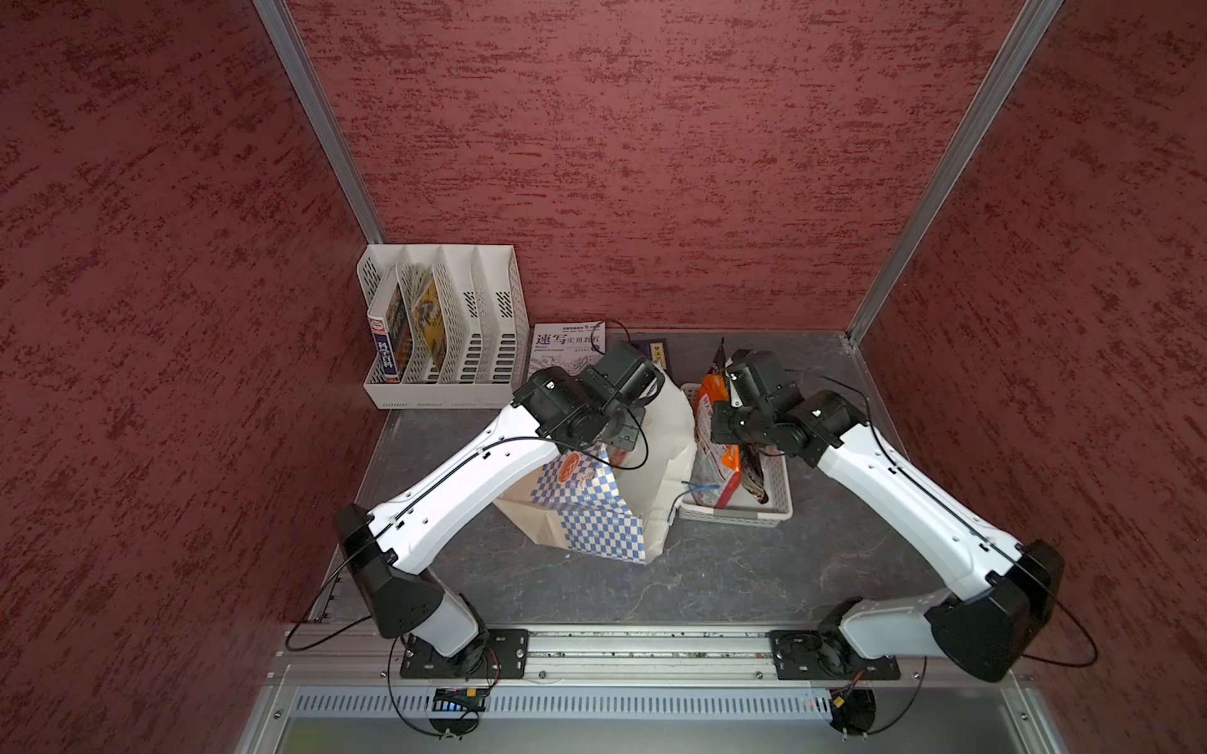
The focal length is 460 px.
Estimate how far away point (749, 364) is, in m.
0.58
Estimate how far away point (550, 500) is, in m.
0.72
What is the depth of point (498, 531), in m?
0.89
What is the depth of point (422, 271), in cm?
105.0
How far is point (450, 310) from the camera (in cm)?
107.4
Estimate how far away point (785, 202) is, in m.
0.98
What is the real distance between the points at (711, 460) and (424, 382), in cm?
71.9
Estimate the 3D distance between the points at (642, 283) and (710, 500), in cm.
55.5
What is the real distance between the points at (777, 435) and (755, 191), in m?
0.62
